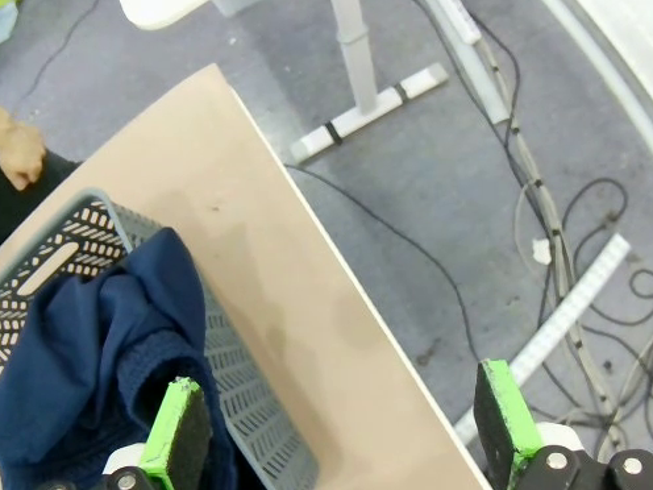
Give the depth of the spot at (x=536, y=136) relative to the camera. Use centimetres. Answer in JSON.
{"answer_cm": 125.5}

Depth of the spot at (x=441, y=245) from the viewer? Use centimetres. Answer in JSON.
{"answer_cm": 126.8}

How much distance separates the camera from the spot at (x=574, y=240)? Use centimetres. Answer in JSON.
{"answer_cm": 120.4}

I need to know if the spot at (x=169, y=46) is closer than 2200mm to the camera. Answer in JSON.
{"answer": true}

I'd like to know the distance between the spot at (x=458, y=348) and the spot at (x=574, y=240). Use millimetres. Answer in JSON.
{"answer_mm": 442}

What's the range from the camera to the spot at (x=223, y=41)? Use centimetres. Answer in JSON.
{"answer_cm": 146.3}

